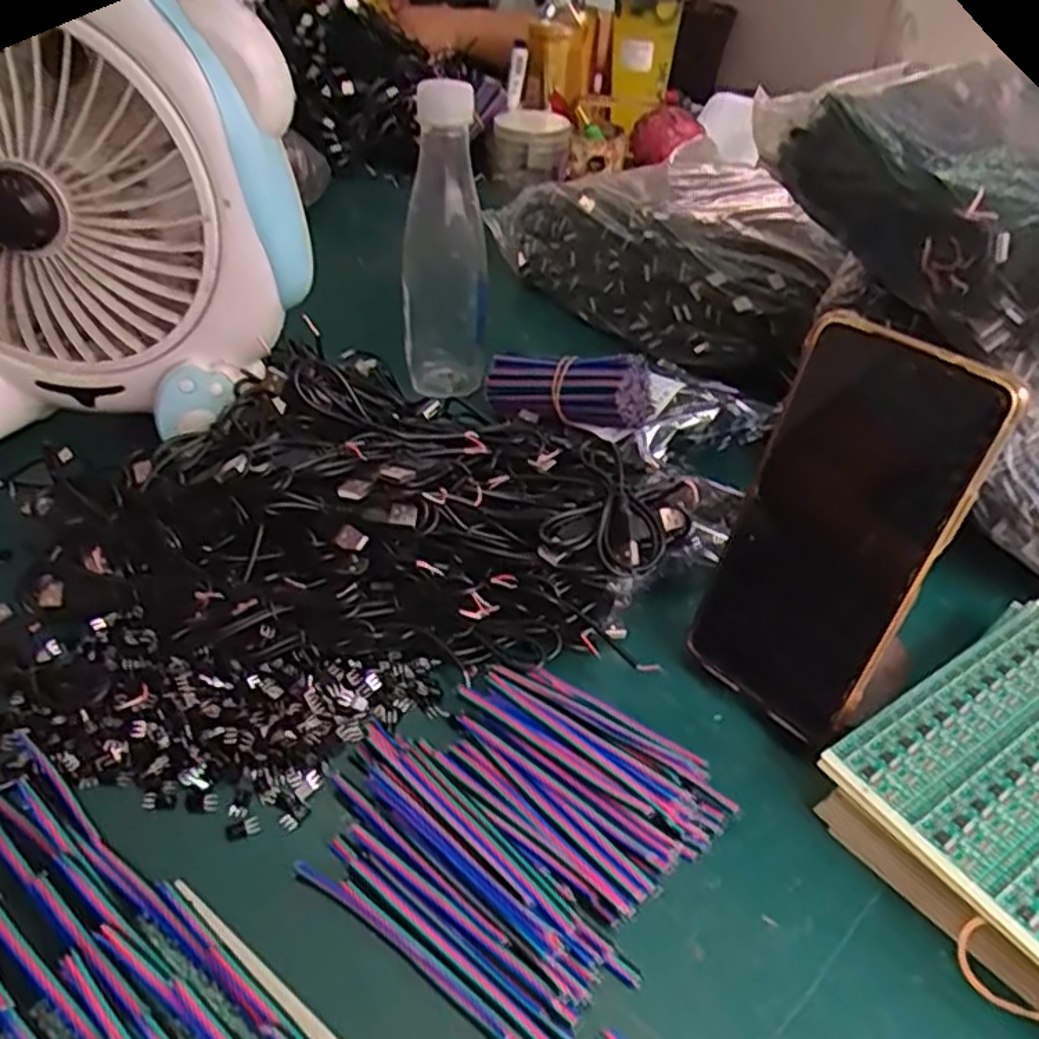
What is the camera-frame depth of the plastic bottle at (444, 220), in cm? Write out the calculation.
Edges: (444, 79), (444, 398)
True size parallel to the image plane ≈ 20.9 cm
Apparent size = 398 - 79 = 319 px
Focal length ≈ 810 px
Depth = focal length × true size / apparent size = 810 × 20.9 / 319 = 53.1 cm
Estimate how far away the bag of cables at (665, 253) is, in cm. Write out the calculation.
Edges: (484, 212), (795, 365)
True size parallel to the image plane ≈ 28.5 cm
Apparent size = √((795 - 484)² + (365 - 212)²) = 347 px
Depth = focal length × true size / apparent size = 810 × 28.5 / 347 = 66.5 cm
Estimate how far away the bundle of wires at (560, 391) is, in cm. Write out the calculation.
Edges: (486, 391), (651, 391)
True size parallel to the image plane ≈ 10.3 cm
Apparent size = 651 - 486 = 165 px
Depth = focal length × true size / apparent size = 810 × 10.3 / 165 = 50.6 cm
